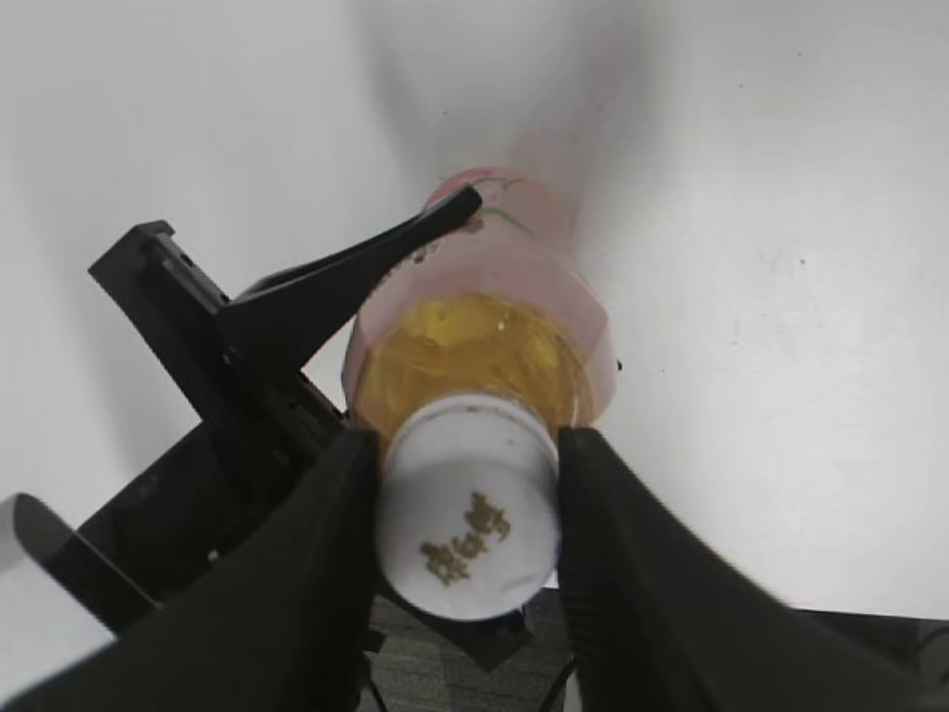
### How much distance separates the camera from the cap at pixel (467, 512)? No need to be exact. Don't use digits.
Four inches

